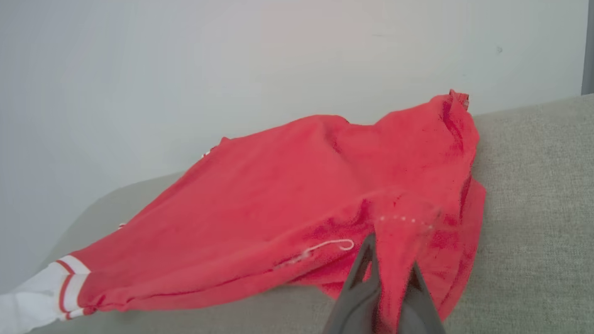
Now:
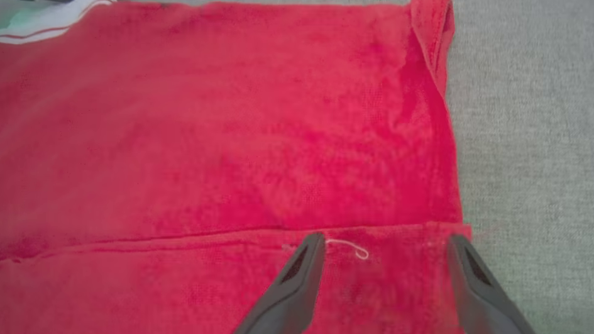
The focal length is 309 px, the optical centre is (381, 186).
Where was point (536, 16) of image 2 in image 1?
out of view
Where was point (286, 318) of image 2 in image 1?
on the gripper
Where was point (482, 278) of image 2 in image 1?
on the gripper
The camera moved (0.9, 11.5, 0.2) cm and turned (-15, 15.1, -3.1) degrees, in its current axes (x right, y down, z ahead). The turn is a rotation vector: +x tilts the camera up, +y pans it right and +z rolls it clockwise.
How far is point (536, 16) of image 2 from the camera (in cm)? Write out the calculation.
Same point in image 1: out of view, so can't triangulate
Estimated depth ≈ 18.9 cm
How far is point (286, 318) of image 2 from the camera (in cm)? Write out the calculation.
Same point in image 1: it moves with the camera, so can't triangulate
Estimated depth ≈ 7.3 cm
